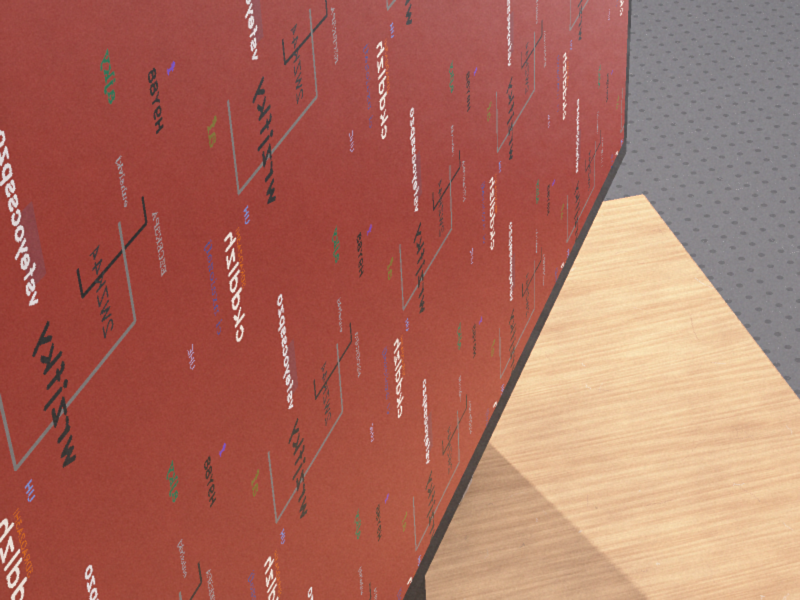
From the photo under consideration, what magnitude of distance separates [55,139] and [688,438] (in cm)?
61.4

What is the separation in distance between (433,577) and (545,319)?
16.0 centimetres

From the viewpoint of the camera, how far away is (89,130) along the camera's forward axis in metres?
0.31

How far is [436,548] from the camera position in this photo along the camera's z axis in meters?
0.59

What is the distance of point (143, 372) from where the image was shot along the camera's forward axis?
0.34 m

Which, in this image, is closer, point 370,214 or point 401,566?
point 370,214

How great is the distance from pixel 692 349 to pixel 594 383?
6.2 cm

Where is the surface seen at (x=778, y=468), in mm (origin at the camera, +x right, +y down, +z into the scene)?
(188, 84, 842)

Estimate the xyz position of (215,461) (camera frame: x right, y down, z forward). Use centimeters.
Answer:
(-4.2, 3.7, 38.6)

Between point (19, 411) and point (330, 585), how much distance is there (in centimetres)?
19.8

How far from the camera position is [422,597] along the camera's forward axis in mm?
617

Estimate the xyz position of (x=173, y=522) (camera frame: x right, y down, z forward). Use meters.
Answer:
(-0.049, 0.049, 0.369)

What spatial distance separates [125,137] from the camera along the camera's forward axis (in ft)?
1.05

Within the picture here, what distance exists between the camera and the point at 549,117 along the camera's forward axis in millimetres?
645

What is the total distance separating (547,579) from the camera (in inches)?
30.92

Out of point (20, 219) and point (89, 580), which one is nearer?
point (20, 219)

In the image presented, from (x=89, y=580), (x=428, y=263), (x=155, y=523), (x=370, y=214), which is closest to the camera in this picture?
(x=89, y=580)

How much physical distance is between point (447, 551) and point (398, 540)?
26.9 centimetres

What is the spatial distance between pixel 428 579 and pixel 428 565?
212 millimetres

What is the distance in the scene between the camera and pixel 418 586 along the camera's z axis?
1.878 feet

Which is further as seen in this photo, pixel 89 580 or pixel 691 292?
pixel 691 292

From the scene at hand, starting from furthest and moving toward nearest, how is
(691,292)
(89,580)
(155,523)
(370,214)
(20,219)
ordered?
(691,292), (370,214), (155,523), (89,580), (20,219)

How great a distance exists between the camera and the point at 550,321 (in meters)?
0.95
